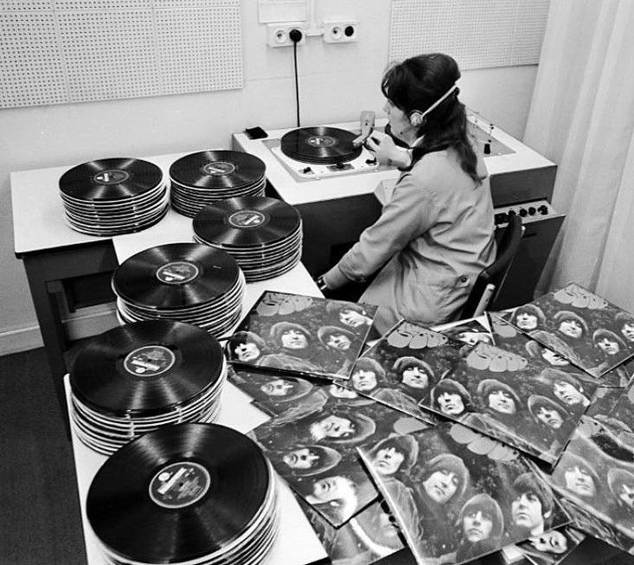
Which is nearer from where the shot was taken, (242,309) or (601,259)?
(242,309)

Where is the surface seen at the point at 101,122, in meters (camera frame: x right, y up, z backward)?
(-0.88, 0.65, -2.68)

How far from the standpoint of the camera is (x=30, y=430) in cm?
254

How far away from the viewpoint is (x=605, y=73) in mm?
2596

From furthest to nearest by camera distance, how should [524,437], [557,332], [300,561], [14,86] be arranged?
[14,86], [557,332], [524,437], [300,561]

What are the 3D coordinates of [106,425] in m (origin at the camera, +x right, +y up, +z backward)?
(-0.43, -0.29, -1.35)

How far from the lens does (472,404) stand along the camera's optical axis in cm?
153

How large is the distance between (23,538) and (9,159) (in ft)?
4.69

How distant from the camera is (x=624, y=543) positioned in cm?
125

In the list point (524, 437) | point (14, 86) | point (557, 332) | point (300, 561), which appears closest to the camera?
point (300, 561)

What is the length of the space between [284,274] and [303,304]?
8.8 inches

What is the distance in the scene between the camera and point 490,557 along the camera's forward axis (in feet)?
4.10

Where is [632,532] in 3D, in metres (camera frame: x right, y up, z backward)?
(0.61, -0.48, -1.26)

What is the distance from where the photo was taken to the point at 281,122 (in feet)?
9.82

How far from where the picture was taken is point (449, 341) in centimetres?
176

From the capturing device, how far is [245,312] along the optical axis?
1.86m

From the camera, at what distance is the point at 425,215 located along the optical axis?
6.59ft

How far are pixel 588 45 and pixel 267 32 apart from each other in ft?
4.50

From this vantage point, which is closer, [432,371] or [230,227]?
[432,371]

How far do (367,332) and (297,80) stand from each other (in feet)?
5.08

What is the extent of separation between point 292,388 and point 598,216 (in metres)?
1.76

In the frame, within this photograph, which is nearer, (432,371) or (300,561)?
(300,561)

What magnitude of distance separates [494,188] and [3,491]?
2.17 meters
